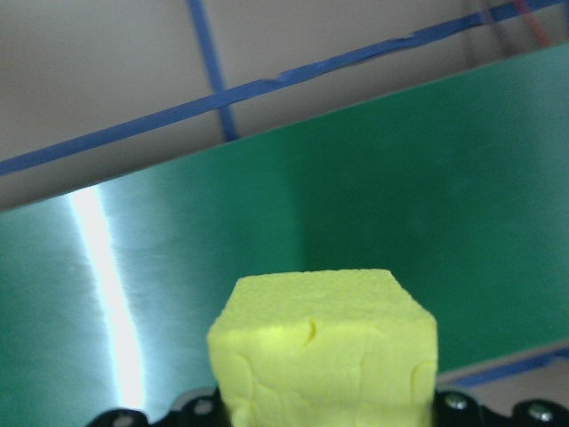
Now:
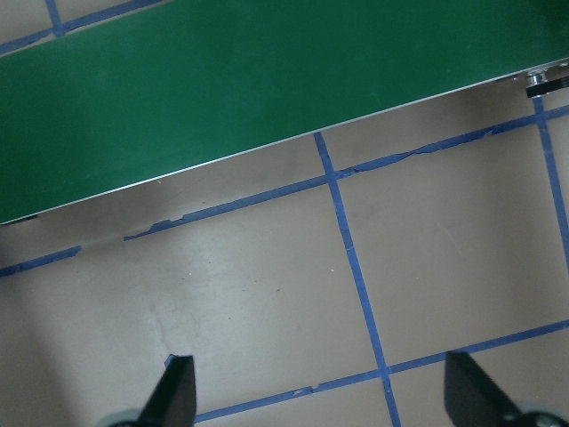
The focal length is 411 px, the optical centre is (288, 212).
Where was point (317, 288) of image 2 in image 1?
out of view
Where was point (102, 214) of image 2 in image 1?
out of view
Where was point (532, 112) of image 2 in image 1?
out of view
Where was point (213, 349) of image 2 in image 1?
out of view
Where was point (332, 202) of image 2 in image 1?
out of view
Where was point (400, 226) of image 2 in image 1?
out of view
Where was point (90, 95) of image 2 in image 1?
out of view
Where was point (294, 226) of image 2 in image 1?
out of view
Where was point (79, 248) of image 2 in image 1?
out of view
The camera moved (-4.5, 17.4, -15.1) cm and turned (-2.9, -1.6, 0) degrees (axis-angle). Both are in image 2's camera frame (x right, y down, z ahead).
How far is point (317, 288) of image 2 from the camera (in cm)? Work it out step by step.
In image 1: out of view, so can't triangulate
Depth ≈ 48.7 cm
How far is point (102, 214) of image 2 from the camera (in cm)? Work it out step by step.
In image 1: out of view, so can't triangulate
Depth ≈ 48.0 cm
